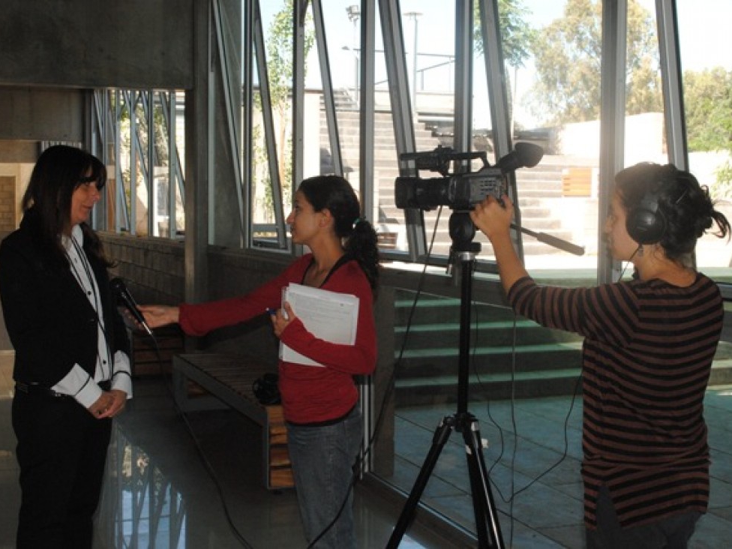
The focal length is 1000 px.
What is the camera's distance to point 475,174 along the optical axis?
2.38 metres

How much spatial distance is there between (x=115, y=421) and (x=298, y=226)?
452cm

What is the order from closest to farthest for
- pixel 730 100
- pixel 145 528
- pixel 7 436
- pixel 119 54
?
1. pixel 730 100
2. pixel 145 528
3. pixel 7 436
4. pixel 119 54

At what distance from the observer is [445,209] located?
18.7ft

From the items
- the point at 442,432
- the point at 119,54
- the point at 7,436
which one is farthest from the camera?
the point at 119,54

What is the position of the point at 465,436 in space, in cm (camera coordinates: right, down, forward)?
(26, 43, 264)

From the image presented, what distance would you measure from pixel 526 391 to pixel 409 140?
6.81ft

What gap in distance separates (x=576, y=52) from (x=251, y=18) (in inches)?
194

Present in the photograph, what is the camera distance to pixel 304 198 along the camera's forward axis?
117 inches

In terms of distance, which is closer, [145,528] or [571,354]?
[571,354]

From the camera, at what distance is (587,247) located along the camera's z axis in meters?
4.00

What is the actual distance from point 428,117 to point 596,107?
170cm

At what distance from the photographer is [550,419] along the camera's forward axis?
388cm

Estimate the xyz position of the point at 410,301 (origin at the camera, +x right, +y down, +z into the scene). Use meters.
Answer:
(0.23, 0.14, 5.17)

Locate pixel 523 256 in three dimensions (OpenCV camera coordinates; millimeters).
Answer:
(710, -80, 4520)

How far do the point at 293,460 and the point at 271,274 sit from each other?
4.61 metres

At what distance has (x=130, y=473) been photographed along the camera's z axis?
18.5 ft

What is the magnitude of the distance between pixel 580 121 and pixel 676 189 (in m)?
2.08

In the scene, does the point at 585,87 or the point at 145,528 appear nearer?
the point at 585,87

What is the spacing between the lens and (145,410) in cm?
749

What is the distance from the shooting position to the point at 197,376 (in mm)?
6969

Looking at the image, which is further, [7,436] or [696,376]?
[7,436]

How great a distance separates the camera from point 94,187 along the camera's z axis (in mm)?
3024
